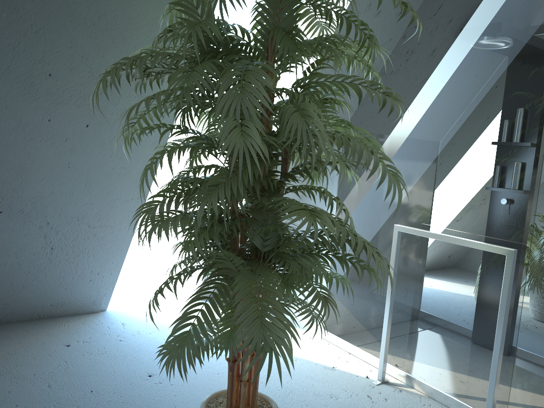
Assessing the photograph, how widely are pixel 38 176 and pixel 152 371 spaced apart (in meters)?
1.14

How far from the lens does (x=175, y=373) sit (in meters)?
2.45

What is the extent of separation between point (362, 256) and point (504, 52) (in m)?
1.31

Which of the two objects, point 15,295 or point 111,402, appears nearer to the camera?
point 111,402

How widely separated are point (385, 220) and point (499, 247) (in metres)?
0.75

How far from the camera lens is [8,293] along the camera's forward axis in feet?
8.98

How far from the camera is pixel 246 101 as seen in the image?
1219mm

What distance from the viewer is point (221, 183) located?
1388 mm

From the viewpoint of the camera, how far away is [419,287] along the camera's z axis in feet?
8.14

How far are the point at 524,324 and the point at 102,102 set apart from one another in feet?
9.30

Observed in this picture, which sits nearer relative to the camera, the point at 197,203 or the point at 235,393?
the point at 197,203

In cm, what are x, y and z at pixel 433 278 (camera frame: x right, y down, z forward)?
(83, 38, 241)

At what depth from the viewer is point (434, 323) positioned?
7.89ft

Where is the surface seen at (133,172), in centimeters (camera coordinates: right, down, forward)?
(-73, -17, 248)

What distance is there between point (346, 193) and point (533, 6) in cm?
137

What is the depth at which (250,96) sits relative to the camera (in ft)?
4.00

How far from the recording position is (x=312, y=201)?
318cm

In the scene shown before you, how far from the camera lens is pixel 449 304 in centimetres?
234

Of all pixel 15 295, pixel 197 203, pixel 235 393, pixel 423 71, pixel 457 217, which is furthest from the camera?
pixel 15 295

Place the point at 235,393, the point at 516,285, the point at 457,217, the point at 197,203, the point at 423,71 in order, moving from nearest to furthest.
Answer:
1. the point at 197,203
2. the point at 235,393
3. the point at 516,285
4. the point at 457,217
5. the point at 423,71

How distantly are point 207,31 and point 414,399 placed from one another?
205 cm

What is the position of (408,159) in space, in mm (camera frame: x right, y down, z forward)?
(738, -242, 2540)

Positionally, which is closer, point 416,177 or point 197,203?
point 197,203
